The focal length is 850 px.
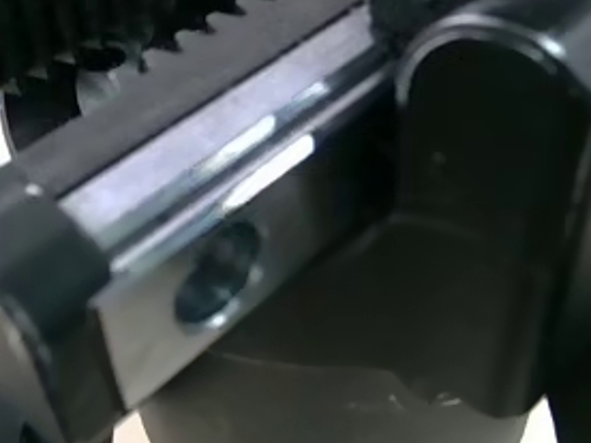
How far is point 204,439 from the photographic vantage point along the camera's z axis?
81mm

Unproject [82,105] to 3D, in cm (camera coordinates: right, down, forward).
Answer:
(-1.7, -0.9, 6.8)

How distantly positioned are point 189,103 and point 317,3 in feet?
0.039

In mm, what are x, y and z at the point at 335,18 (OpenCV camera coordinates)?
(3, -14, 56)

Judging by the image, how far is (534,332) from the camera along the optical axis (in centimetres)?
5.9

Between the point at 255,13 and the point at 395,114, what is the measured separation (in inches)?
0.45

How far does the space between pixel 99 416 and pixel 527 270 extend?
28mm

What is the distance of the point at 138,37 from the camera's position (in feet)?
0.221

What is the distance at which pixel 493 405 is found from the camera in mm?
65

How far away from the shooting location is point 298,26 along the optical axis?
55 millimetres

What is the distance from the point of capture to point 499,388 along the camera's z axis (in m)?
0.063

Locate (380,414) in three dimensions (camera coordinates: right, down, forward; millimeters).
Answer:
(7, 16, 73)

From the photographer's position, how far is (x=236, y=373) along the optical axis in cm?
7.0

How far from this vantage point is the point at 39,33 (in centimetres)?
6.3

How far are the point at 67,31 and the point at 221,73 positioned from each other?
0.059 feet

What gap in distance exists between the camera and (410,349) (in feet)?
0.216
